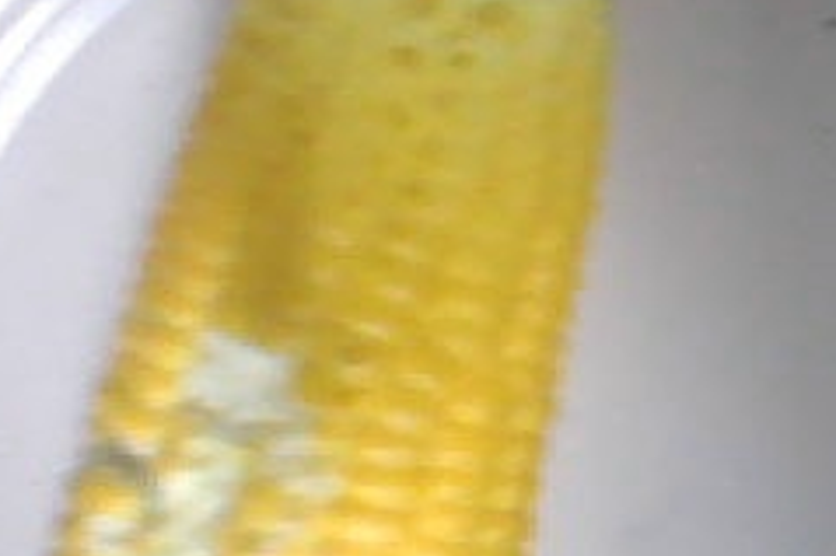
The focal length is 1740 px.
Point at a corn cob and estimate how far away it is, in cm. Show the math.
Pixel: (369, 379)
Endpoints: (120, 355), (539, 470)
Size in the image = √((539 − 120)² + (470 − 355)²) = 434 px
Real size ≈ 4.4 cm
Distance = focal length × real size / size in the image = 1740 × 4.4 / 434 = 17.6 cm
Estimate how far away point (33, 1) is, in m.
0.190
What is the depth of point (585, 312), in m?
0.191
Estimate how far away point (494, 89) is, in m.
0.162
